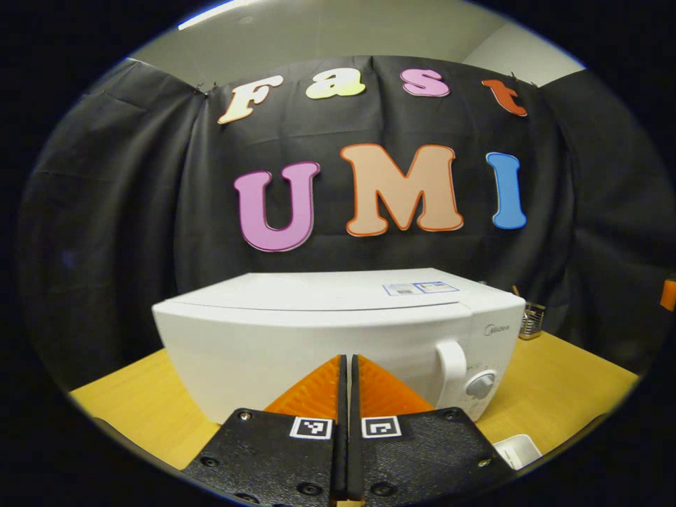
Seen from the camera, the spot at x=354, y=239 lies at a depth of 621 millimetres.
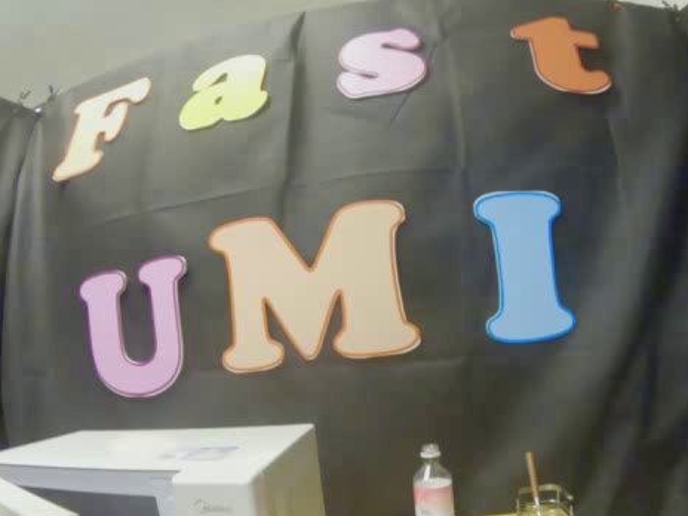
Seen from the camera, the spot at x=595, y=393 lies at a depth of 703 millimetres.
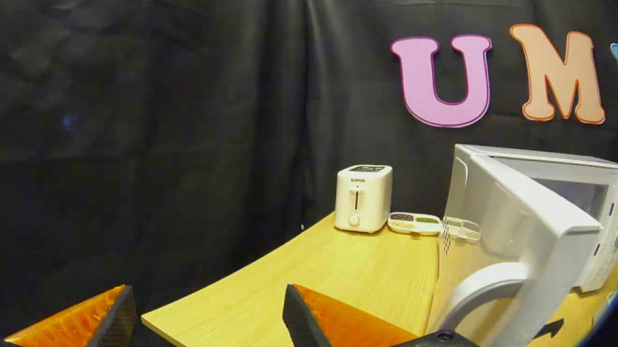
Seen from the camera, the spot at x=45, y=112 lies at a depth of 300 millimetres.
